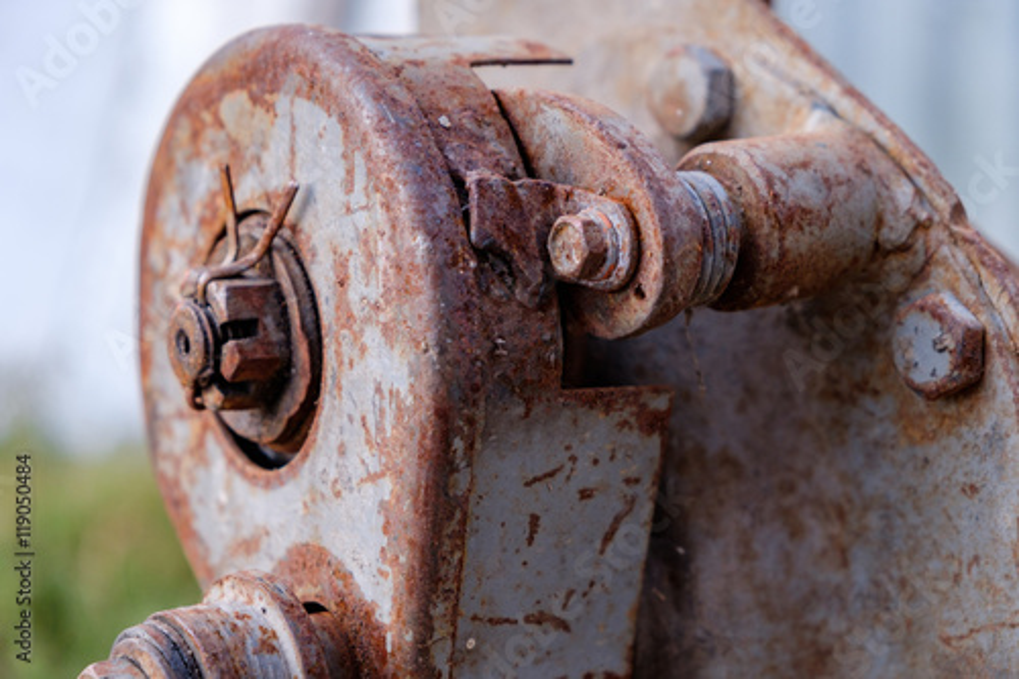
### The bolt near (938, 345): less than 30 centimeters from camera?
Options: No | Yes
No

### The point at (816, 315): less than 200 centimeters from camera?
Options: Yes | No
Yes

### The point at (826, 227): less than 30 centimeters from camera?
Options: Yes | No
No

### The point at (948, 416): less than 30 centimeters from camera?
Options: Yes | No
No

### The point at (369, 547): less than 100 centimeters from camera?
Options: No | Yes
Yes

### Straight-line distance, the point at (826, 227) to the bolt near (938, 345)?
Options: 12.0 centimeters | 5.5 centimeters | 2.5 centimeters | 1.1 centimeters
5.5 centimeters

